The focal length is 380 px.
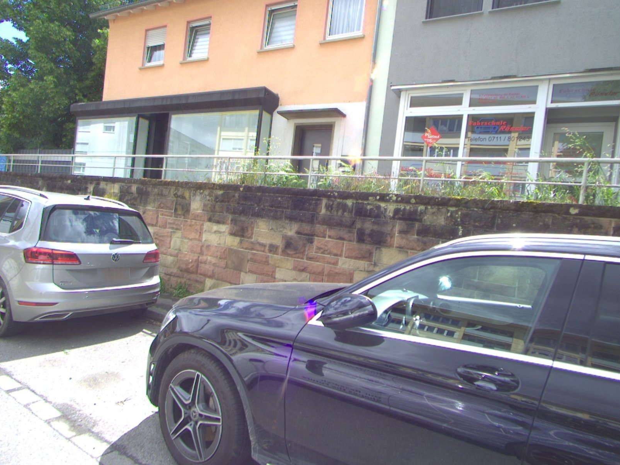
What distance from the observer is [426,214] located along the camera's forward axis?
4.27m

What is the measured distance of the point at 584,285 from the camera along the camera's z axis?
4.81 ft

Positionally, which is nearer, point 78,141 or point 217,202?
point 217,202

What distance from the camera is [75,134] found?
1404 centimetres

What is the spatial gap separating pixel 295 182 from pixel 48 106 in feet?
45.3

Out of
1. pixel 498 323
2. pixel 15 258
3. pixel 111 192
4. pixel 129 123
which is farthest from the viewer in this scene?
pixel 129 123

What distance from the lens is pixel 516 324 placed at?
2.84 metres

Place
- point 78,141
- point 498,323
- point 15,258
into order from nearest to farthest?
point 498,323
point 15,258
point 78,141

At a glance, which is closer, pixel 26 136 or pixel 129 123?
pixel 129 123

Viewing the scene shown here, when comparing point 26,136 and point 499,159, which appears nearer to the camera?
point 499,159

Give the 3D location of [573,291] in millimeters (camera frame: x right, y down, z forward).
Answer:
(1058, 227, 1507)

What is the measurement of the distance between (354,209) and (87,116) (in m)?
12.7

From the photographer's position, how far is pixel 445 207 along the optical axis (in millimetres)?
4178

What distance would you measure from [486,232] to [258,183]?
131 inches

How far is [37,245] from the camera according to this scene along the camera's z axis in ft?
13.0

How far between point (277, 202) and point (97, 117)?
11.2m

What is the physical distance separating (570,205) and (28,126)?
18.4 meters

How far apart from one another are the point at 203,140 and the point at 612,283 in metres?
11.0

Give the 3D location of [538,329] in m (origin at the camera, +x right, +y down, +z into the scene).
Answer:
(1.65, 0.67, 2.71)

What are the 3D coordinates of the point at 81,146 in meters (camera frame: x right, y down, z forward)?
(-8.21, -2.98, 13.98)

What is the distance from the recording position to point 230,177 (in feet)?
20.1

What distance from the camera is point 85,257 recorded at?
166 inches

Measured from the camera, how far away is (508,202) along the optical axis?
12.9ft
